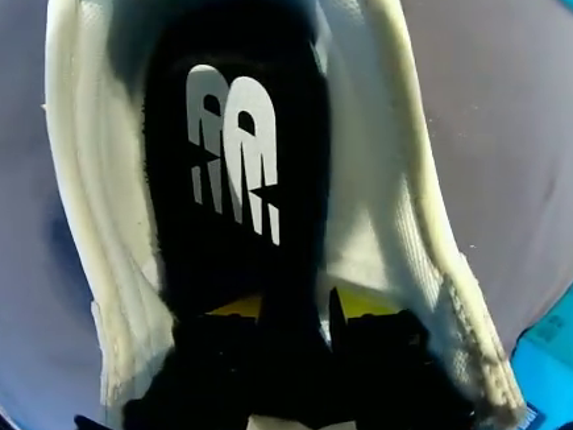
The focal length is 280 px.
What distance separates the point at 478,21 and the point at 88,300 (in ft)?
1.00

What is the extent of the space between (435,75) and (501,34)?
0.10 m

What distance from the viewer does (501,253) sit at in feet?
0.55

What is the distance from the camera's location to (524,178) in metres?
0.16

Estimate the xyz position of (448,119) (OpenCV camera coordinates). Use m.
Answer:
(0.094, -0.054, 0.133)

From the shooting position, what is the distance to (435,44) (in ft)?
0.40

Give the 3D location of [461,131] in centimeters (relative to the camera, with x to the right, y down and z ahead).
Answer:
(10.5, -4.8, 13.7)

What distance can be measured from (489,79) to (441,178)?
0.277 feet

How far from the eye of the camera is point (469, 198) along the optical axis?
0.485 feet

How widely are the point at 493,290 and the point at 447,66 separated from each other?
6.93 inches

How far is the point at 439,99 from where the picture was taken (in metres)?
0.13

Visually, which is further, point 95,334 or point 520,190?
point 520,190

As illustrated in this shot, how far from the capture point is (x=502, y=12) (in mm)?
124

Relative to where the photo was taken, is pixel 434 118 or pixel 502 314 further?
pixel 502 314

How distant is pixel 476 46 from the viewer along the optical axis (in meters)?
0.13

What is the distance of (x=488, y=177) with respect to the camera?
0.15 meters
